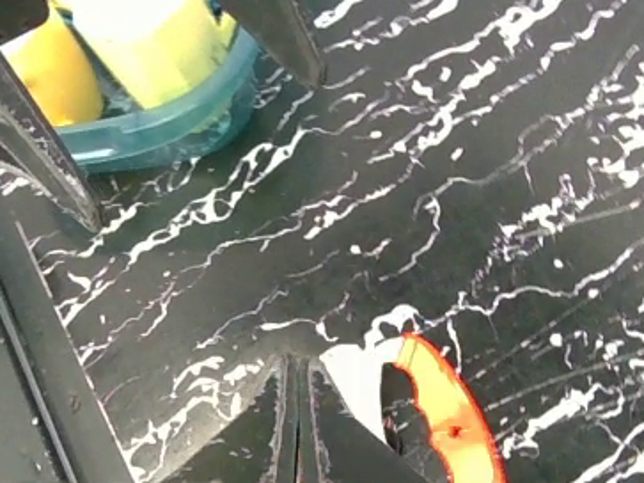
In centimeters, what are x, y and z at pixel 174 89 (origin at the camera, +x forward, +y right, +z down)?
(47.1, -9.9, -10.2)

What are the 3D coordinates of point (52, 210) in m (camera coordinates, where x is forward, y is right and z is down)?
(0.533, -0.208, -0.024)

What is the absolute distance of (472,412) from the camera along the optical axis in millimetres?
363

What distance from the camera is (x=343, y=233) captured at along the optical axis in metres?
0.465

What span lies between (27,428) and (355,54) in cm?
35.5

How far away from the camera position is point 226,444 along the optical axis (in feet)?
0.302

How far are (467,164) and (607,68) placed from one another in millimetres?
117

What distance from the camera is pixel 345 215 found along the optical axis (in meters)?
0.471

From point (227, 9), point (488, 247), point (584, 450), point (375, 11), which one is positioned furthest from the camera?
point (375, 11)

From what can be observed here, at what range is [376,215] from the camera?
1.528 feet

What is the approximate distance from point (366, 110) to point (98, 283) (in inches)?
8.98

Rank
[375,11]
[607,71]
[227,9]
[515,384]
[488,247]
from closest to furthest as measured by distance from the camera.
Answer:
1. [227,9]
2. [515,384]
3. [488,247]
4. [607,71]
5. [375,11]

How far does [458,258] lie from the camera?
439mm

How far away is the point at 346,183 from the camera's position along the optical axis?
48.2 cm

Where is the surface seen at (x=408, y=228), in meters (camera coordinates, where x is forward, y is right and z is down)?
(0.456, 0.056, -0.008)

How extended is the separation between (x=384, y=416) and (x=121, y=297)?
0.672 ft

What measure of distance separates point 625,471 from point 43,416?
14.20 inches

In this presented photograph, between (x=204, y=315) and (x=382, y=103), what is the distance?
0.645 feet

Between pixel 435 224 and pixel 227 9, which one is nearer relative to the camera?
pixel 227 9

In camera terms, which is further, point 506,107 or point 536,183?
point 506,107

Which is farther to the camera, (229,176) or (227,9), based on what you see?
(229,176)

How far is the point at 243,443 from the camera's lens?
0.305ft

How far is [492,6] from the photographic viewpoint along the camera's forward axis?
0.526 meters
